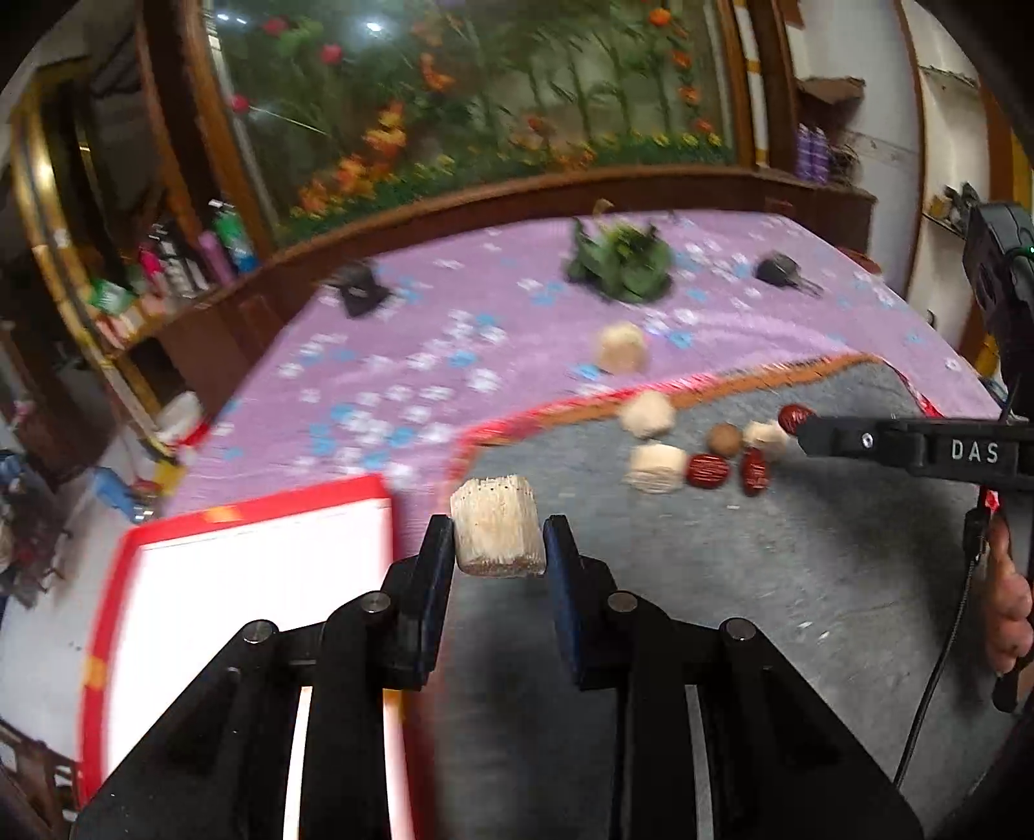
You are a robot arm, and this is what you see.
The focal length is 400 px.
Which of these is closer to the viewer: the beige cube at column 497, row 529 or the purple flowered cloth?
The beige cube
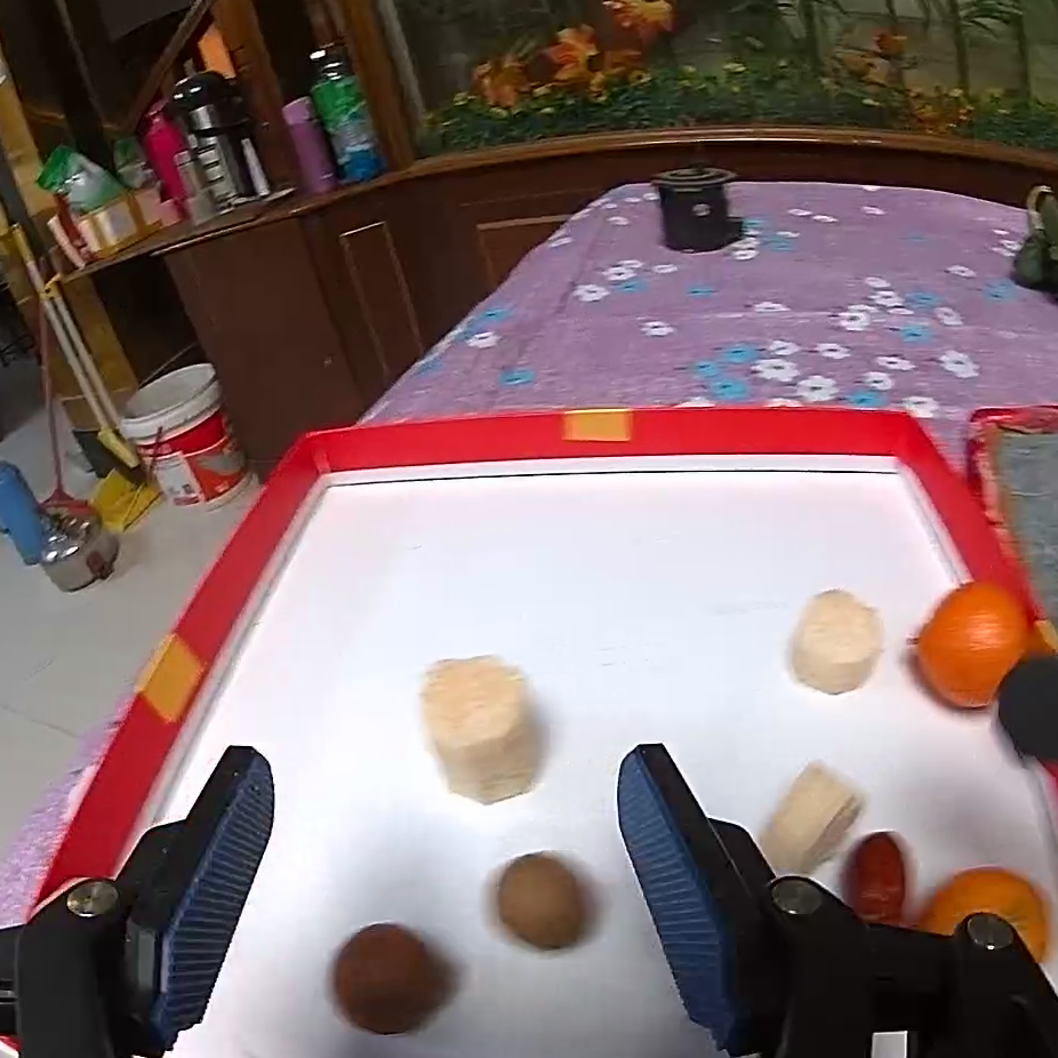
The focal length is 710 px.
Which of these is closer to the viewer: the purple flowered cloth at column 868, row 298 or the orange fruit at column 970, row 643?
The orange fruit
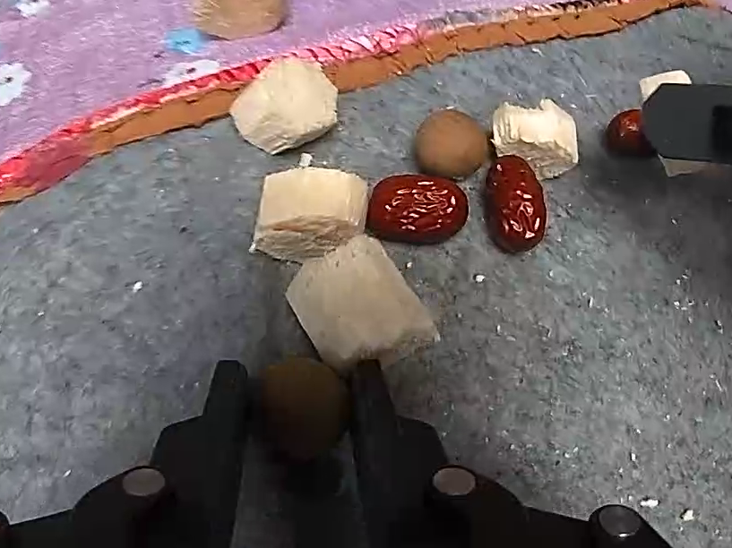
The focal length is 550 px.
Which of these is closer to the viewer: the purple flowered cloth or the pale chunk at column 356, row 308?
The pale chunk
